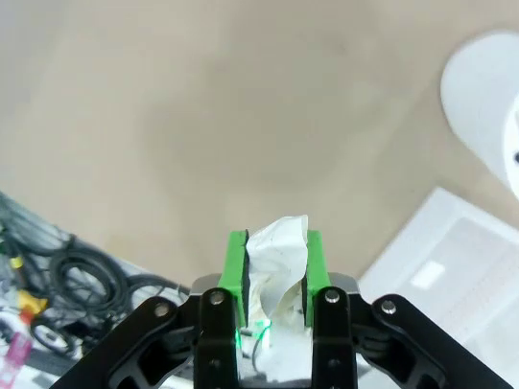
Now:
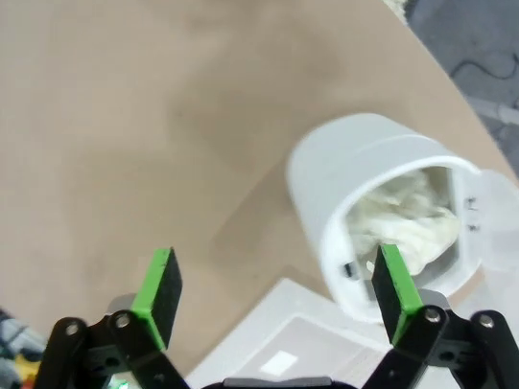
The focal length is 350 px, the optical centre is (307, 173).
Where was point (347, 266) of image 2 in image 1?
[518, 155]
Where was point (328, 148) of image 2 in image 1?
[482, 62]
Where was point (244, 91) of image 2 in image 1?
[397, 21]
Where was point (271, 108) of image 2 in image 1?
[422, 34]
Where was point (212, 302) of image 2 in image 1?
[374, 219]
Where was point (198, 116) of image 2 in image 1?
[360, 46]
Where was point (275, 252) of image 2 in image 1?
[430, 164]
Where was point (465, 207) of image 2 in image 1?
out of view
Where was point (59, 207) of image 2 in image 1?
[226, 149]
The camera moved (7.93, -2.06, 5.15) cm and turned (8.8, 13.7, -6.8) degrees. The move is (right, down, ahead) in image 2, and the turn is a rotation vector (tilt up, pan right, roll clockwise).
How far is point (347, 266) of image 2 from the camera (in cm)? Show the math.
Same point in image 1: (518, 155)
Lens distortion: too large to triangulate
Estimated depth ≈ 23.6 cm
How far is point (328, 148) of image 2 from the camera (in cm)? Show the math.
Same point in image 1: (482, 62)
Lens distortion: too large to triangulate
Estimated depth ≈ 27.5 cm
